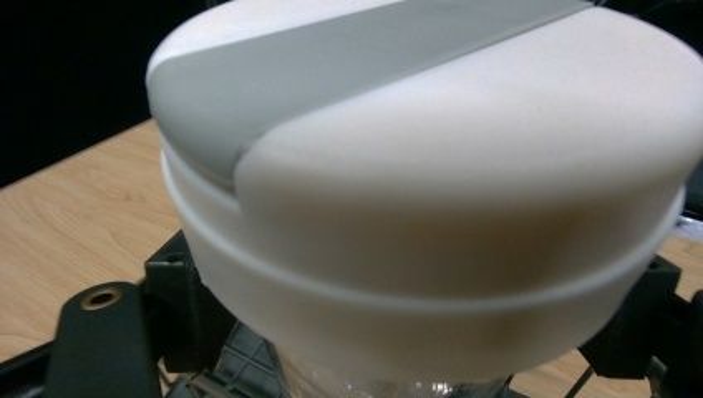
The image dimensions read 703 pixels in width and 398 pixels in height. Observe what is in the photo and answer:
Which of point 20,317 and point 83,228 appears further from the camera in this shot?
point 83,228

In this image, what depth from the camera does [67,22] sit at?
76.0 cm

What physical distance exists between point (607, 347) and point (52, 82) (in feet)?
3.393

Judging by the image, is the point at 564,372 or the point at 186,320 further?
the point at 564,372

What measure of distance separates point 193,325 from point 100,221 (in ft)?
1.218

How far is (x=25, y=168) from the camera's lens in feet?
2.609

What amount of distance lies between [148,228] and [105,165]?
15.8 centimetres

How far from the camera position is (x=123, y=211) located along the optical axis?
0.381 m

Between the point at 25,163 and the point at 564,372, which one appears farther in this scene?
the point at 25,163

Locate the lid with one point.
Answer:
(423, 174)

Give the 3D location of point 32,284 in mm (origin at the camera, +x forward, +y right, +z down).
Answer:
(303, -270, 73)

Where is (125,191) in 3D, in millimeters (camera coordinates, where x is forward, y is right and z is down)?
(409, -258, -8)

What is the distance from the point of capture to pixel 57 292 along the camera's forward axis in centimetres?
29.6

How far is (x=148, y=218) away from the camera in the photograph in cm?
37.4

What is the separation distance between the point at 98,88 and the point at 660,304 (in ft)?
3.453

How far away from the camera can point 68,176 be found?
432 mm

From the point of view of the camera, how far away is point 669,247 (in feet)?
1.121

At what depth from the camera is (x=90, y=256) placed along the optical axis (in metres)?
0.329
